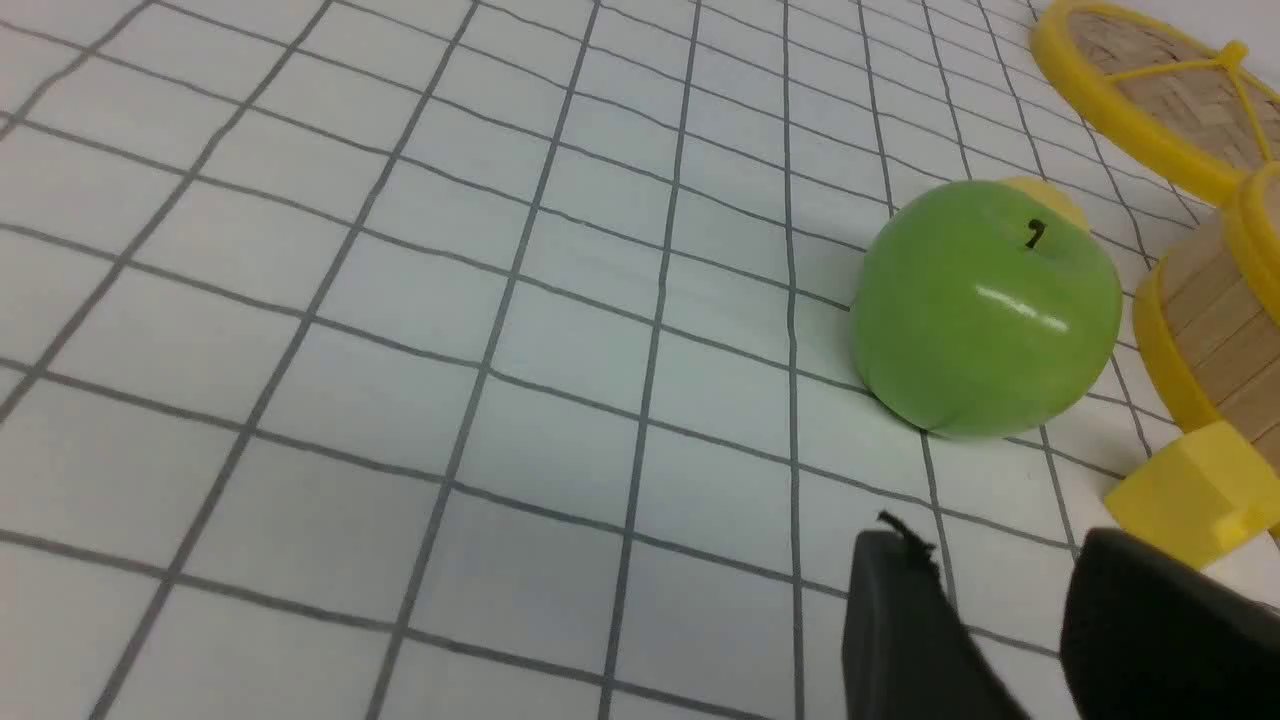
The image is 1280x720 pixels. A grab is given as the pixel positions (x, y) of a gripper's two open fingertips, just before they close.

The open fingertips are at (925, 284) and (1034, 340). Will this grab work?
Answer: No

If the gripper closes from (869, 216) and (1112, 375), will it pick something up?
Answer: Yes

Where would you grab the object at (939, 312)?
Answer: [[848, 253], [1108, 370]]

